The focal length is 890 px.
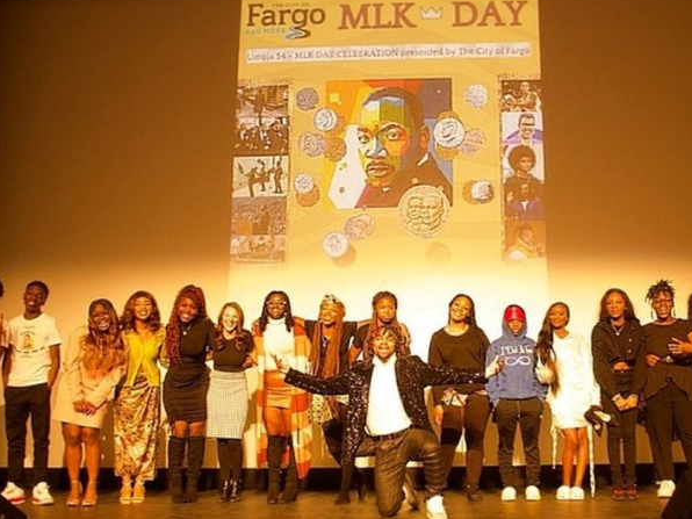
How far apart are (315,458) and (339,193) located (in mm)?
1985

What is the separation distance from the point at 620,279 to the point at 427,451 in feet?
7.98

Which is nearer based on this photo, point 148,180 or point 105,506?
point 105,506

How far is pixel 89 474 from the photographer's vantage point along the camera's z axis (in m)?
5.69

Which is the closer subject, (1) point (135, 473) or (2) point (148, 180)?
(1) point (135, 473)

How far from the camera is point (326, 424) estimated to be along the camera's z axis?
6044 mm

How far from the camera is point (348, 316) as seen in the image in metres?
6.74

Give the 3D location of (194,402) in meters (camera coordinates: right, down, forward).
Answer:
(-0.96, 0.91, 5.73)

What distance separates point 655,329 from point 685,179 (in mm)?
1535

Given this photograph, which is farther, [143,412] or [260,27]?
[260,27]

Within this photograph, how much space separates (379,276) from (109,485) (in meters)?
2.51

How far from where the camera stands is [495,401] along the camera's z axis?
19.2ft

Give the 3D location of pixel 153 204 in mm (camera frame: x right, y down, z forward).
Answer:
(-1496, -426, 7017)

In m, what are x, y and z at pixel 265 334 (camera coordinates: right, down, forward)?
(-0.54, 0.50, 5.99)

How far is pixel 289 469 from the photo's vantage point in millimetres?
5823

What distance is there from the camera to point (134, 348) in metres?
5.91

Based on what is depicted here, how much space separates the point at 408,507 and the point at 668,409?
69.4 inches

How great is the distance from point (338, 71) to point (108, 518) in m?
3.65

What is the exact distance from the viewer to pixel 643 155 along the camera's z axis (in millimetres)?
6707

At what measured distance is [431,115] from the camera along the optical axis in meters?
6.77

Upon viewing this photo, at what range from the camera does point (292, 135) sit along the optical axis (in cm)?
687
